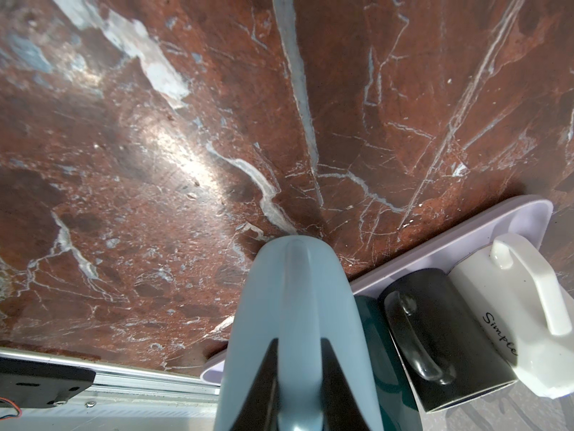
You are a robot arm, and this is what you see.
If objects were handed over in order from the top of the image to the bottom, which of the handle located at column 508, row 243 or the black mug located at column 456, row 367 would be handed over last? The black mug.
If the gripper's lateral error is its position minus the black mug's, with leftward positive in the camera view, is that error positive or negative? Positive.
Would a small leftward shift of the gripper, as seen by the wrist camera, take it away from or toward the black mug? Away from.
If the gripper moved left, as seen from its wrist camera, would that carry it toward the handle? No.
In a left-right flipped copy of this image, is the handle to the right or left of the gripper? Left.
